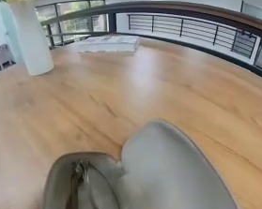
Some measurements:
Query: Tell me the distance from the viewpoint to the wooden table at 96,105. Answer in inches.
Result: roughly 11.5 inches
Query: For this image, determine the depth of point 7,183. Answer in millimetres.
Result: roughly 135 millimetres
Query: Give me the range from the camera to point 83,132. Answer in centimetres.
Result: roughly 22.4 centimetres
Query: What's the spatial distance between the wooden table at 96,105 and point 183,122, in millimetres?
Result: roughly 173 millimetres
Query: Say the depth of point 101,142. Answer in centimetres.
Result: roughly 20.9 centimetres
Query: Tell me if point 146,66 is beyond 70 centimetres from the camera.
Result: no
